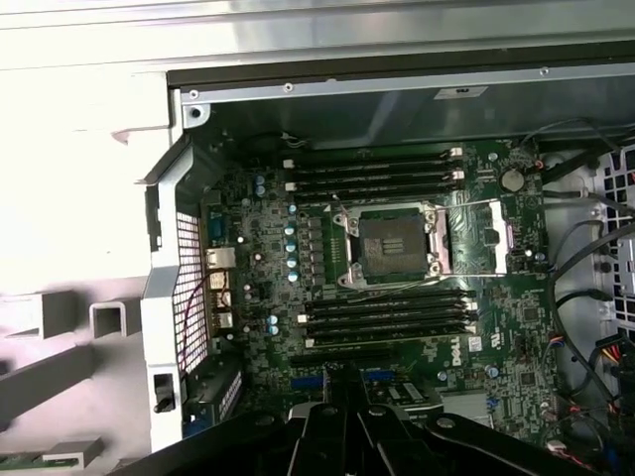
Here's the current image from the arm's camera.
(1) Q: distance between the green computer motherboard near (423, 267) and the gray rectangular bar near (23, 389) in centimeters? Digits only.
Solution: 32.5
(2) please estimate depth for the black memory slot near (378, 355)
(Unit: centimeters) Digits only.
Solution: 35.3
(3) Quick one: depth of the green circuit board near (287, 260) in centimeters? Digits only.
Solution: 34.9
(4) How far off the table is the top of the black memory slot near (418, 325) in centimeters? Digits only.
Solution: 1.6
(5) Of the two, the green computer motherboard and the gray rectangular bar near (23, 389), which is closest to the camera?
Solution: gray rectangular bar
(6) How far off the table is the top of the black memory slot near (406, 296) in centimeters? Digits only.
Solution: 1.6
